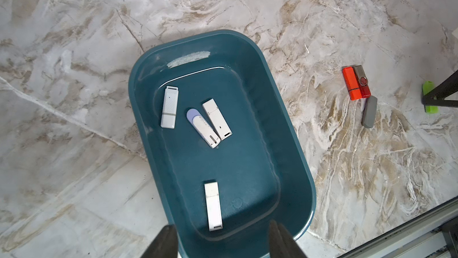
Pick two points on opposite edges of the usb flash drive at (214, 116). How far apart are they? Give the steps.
Actual span ≈ 5.6 cm
Edge pixels: (206, 101), (226, 137)
Span in pixels = √((226 - 206)² + (137 - 101)²) = 41 px
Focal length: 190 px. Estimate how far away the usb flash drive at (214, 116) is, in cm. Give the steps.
Depth = focal length · actual span / span in pixels = 190 · 5.6 / 41 = 26.0 cm
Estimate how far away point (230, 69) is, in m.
0.29
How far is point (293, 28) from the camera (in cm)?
33.8
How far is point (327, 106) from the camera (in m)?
0.33
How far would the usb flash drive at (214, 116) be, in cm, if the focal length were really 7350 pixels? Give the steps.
Depth = focal length · actual span / span in pixels = 7350 · 5.6 / 41 = 1003.9 cm
